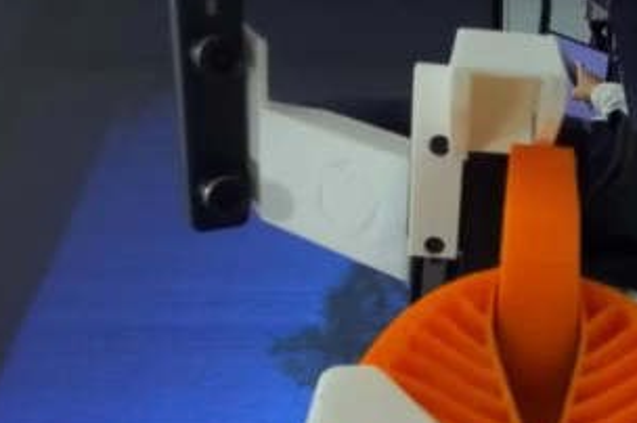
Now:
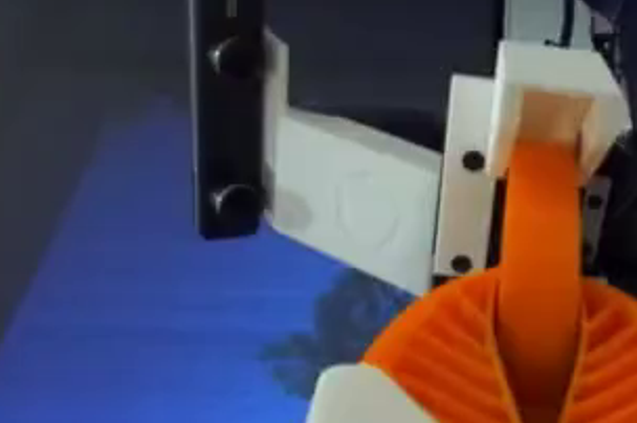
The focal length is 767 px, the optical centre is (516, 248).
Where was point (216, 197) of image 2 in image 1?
[204, 190]
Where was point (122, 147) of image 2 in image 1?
[126, 146]
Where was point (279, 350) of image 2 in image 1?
[288, 343]
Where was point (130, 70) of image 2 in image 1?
[131, 69]
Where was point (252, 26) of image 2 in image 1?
[232, 22]
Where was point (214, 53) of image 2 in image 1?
[195, 50]
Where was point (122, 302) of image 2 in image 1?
[131, 300]
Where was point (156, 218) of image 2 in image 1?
[161, 216]
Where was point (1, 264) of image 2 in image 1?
[10, 266]
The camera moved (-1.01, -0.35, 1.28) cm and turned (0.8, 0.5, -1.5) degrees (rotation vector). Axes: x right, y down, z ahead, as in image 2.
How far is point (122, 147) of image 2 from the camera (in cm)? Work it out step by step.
Same point in image 1: (126, 146)
Lens distortion: small
Without the rotation = (126, 146) rotated by (-0.8, -0.5, 1.5) degrees = (121, 146)
Disparity in x = 121 - 122 = -1 px, too small to triangulate
Depth: about 282.0 cm
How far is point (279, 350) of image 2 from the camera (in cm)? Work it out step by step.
Same point in image 1: (288, 343)
Lens distortion: small
Without the rotation = (288, 343) rotated by (-0.8, -0.5, 1.5) degrees = (278, 348)
Disparity in y = 348 - 350 = -2 px, too small to triangulate
Depth: about 245.5 cm
